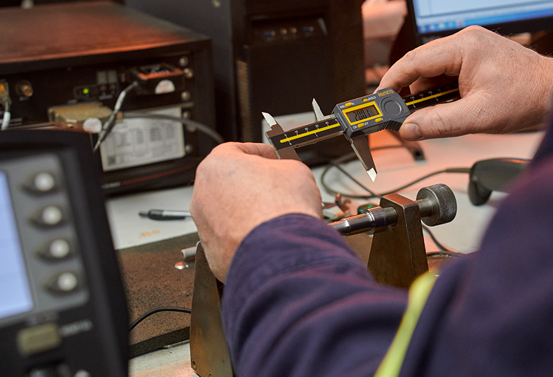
A gripper closing on the pen on bench seen at (165, 215) needs an opening of about 1 centimeter.
The width across the digital caliper seen at (356, 120) works out to 7 centimeters.
The cylindrical metal part seen at (366, 221) has a width of 2 centimeters.
Comparing the cylindrical metal part seen at (366, 221) and the pen on bench seen at (165, 215), the more distant object is the pen on bench.
